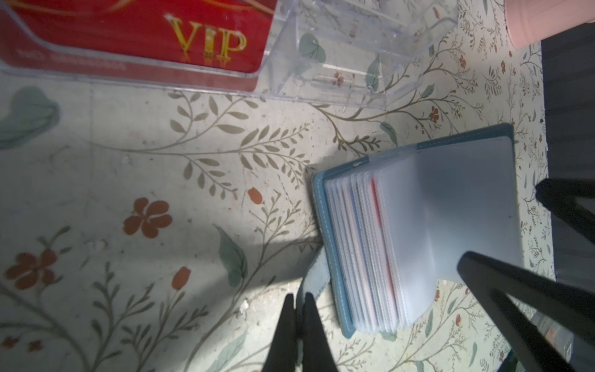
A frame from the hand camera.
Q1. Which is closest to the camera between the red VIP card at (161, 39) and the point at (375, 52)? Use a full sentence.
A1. Weighing the red VIP card at (161, 39) against the point at (375, 52) for camera distance, the nearer is the red VIP card at (161, 39).

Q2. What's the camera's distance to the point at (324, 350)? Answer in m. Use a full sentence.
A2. The z-distance from the camera to the point at (324, 350) is 0.064 meters.

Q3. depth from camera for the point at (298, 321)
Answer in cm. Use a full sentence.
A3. The z-distance from the camera to the point at (298, 321) is 8.1 centimeters.

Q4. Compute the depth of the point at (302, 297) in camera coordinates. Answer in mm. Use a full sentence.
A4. The camera is separated from the point at (302, 297) by 89 millimeters.

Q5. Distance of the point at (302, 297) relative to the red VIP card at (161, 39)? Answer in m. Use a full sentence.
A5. The red VIP card at (161, 39) and the point at (302, 297) are 0.109 meters apart.

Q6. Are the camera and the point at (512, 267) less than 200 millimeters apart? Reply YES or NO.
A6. YES

